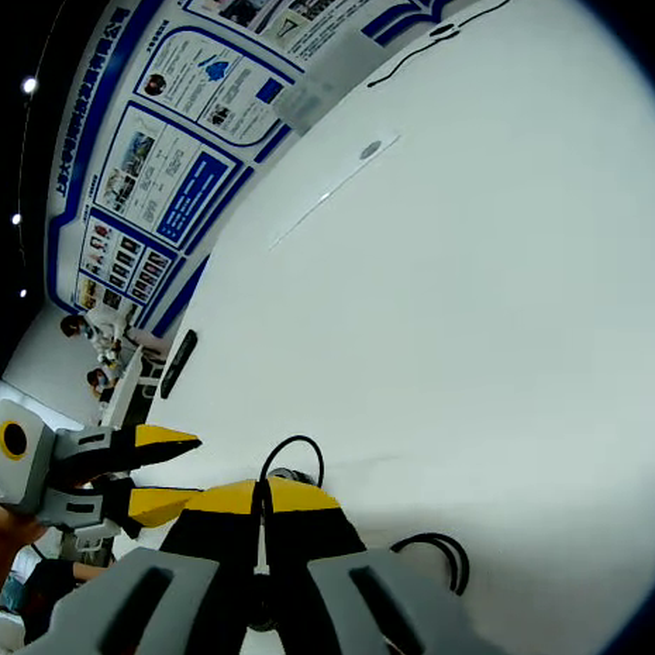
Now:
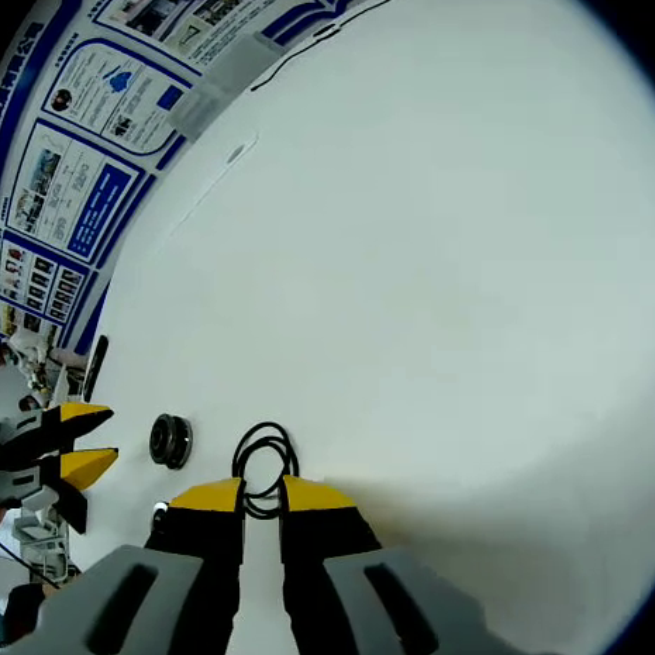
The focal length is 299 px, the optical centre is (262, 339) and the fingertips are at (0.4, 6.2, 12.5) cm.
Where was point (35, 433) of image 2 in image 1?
[102, 452]
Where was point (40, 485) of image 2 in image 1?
[100, 518]
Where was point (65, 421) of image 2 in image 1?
[140, 447]
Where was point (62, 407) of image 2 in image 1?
[139, 428]
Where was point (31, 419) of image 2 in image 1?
[98, 436]
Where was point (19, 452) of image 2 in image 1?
[78, 470]
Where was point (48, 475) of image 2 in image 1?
[112, 508]
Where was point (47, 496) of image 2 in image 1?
[107, 530]
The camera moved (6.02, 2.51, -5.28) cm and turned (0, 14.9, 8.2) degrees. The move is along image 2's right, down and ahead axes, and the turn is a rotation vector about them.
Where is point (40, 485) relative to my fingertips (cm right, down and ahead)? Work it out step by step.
In image 1: (100, 518)
Lens distortion: too large to triangulate
Estimated depth: about 15.8 cm
Right of the camera: about -16.7 cm
Down from the camera: about 11.0 cm
From the fingertips = (right, down, depth) - fingertips = (-16.7, 11.0, 15.8) - (0.4, 6.2, 12.5) = (-17.1, 4.8, 3.3) cm
Between the fingers? no
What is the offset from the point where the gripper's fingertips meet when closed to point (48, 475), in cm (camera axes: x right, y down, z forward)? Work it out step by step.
In image 1: (112, 508)
Lens distortion: too large to triangulate
Estimated depth: about 16.6 cm
Right of the camera: about -16.2 cm
Down from the camera: about 10.3 cm
From the fingertips = (right, down, depth) - fingertips = (-16.2, 10.3, 16.6) - (0.4, 6.2, 12.5) = (-16.6, 4.1, 4.1) cm
Between the fingers? no
